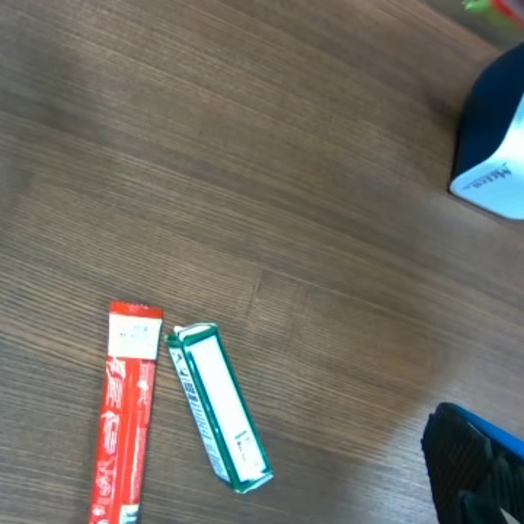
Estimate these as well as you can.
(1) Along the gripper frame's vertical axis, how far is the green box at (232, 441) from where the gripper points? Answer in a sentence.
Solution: It's 5.4 inches down in the gripper's frame.
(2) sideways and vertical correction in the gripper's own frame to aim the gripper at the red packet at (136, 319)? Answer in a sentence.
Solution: Go 1.4 inches left and 3.4 inches down.
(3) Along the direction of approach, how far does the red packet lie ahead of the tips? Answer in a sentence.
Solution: The red packet is 6.8 inches ahead.
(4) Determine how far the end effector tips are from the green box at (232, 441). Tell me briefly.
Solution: About 7.4 inches.
